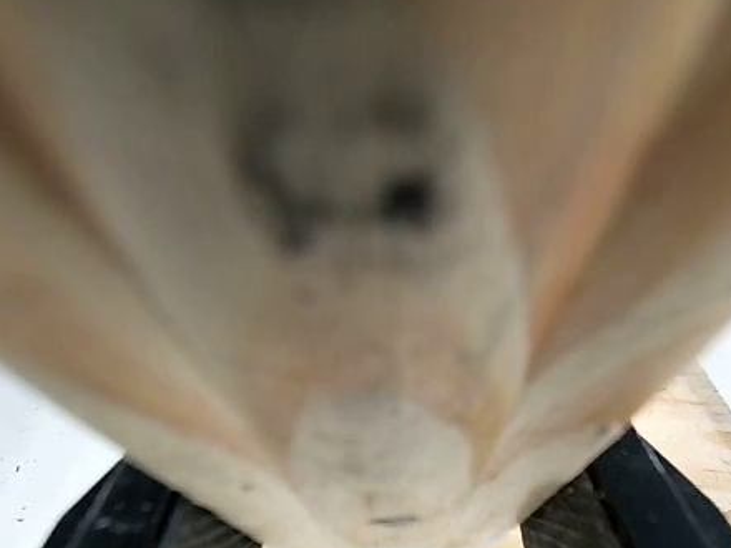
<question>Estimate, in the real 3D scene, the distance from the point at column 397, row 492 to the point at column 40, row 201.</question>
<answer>Roughly 0.046m.</answer>
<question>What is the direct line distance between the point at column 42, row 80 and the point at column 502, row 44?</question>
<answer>roughly 0.033m</answer>
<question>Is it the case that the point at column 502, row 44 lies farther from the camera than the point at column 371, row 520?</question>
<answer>No.</answer>
